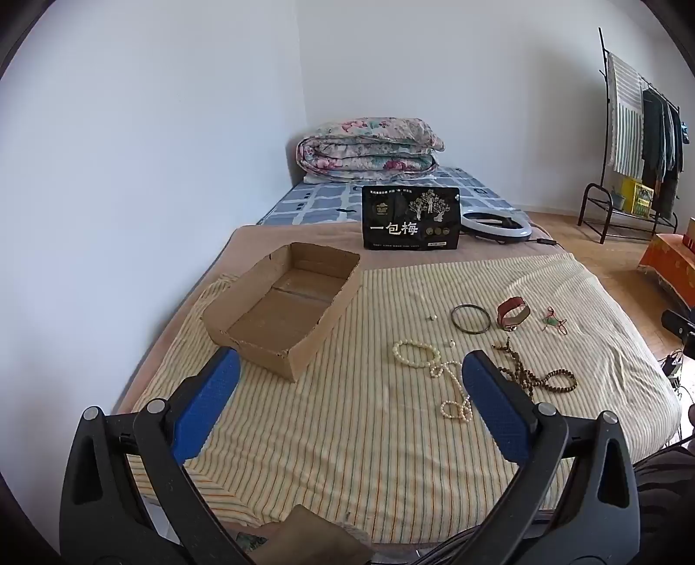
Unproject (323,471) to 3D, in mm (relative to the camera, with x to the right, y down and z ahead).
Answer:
(-27, 214, 233)

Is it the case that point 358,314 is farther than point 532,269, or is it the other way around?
point 532,269

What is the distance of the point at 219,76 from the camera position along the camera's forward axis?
553mm

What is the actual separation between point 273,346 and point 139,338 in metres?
0.274

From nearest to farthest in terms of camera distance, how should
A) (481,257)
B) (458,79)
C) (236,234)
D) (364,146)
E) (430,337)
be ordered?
1. (430,337)
2. (481,257)
3. (236,234)
4. (364,146)
5. (458,79)

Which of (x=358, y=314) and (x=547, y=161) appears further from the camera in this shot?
(x=547, y=161)

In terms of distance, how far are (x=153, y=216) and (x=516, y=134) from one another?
2132 millimetres

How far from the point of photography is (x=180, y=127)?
45.6 cm

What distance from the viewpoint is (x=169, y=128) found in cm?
41.8

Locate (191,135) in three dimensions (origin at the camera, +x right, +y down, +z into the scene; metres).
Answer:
(-0.377, -0.333, 0.500)

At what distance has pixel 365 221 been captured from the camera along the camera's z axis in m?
0.617

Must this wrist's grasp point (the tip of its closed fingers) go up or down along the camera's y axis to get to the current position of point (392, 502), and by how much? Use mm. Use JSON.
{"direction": "down", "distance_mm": 196}

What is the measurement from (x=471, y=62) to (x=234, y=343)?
2034 mm

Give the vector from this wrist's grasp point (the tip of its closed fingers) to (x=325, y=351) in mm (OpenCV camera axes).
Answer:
(-33, 79, 254)

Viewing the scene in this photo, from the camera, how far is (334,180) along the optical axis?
1307mm

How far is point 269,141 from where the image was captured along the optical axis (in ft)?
3.296

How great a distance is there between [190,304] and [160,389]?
0.216 m

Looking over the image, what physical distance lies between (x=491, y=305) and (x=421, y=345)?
16.8 centimetres

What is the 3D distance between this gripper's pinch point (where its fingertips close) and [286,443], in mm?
220

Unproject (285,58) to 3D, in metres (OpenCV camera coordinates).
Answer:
(-0.337, -1.155, 1.058)

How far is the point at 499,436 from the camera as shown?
0.226 ft

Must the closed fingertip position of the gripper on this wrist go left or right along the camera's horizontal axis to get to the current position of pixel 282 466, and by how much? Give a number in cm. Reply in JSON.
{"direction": "left", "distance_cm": 7.3}

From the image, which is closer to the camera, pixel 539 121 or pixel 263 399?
pixel 263 399

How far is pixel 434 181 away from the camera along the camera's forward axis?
1302mm

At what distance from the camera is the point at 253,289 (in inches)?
18.50

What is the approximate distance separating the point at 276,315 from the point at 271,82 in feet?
3.478

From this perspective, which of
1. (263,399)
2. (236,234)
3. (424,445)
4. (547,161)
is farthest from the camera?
(547,161)
